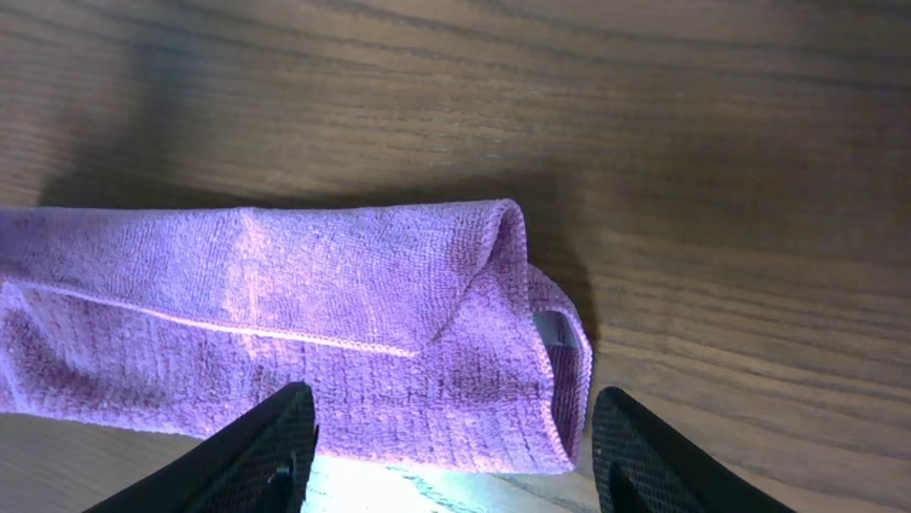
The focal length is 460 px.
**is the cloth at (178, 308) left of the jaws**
yes

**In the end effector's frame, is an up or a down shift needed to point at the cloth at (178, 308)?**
down

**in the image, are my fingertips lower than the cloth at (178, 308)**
yes

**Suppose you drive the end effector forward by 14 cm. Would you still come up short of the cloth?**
no

